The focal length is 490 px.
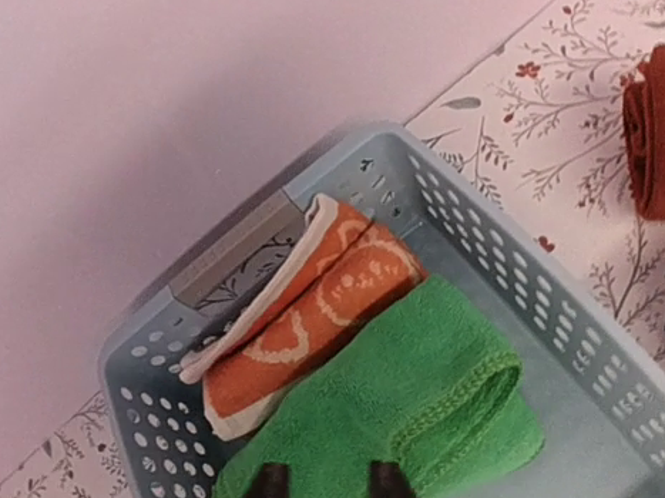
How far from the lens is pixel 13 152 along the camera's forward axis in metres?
0.208

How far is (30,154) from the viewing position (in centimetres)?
21.4

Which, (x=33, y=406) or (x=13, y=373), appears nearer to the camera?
(x=13, y=373)

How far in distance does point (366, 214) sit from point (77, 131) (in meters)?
0.163

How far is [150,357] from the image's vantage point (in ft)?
0.848

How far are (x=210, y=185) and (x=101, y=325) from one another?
0.417 ft

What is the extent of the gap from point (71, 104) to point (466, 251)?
22.1cm

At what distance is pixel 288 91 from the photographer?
0.910ft

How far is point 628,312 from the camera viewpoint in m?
0.225

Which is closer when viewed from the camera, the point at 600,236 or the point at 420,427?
the point at 420,427

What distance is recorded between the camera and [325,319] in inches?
8.96

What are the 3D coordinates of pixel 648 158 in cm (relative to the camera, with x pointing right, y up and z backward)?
(16.0, 4.5, -20.7)

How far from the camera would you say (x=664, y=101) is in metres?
0.200

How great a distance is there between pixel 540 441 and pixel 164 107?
9.90 inches

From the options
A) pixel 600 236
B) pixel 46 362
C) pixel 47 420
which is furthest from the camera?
pixel 47 420

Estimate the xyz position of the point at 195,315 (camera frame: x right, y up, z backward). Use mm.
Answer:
(-74, -36, -254)

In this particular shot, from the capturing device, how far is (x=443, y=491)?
0.192 m

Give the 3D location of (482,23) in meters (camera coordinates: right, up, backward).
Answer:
(0.111, 0.167, -0.322)

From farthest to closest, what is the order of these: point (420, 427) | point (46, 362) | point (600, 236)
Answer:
1. point (46, 362)
2. point (600, 236)
3. point (420, 427)

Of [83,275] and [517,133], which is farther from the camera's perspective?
[517,133]

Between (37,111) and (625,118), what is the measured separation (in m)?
0.335

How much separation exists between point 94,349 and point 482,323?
272 mm

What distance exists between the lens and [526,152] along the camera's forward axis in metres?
0.294
